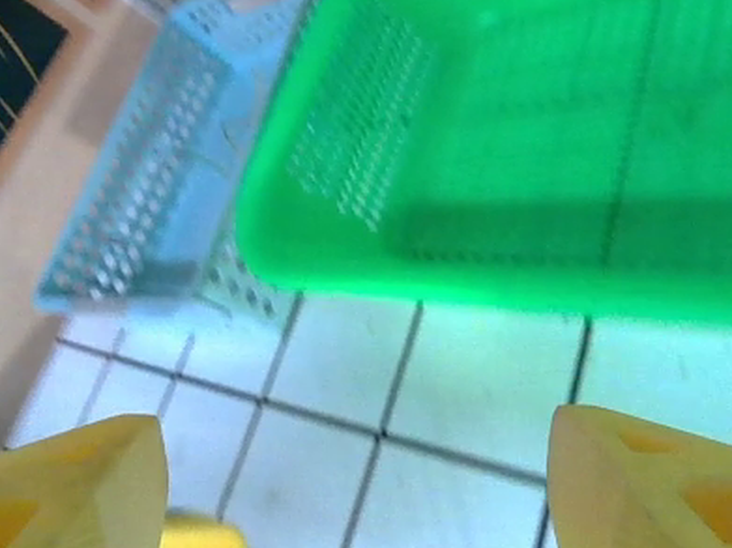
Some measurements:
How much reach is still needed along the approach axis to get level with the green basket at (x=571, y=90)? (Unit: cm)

Approximately 31.8 cm.

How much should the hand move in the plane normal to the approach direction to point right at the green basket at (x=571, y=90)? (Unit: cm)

It's 12.6 cm to the right and 6.6 cm down in the gripper's frame.

